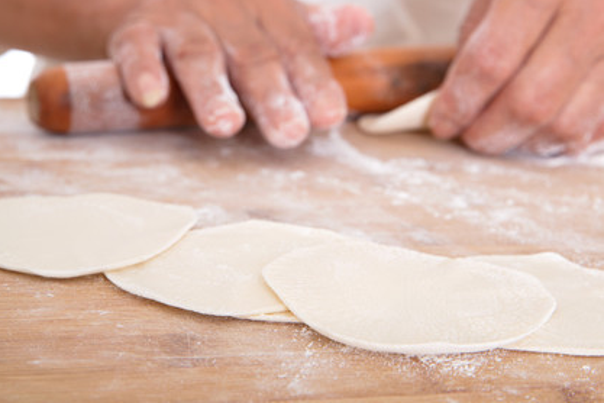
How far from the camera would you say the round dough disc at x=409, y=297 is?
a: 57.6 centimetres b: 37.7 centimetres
b
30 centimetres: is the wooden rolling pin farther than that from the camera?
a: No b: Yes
b
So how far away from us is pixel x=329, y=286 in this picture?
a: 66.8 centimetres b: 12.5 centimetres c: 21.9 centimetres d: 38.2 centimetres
d
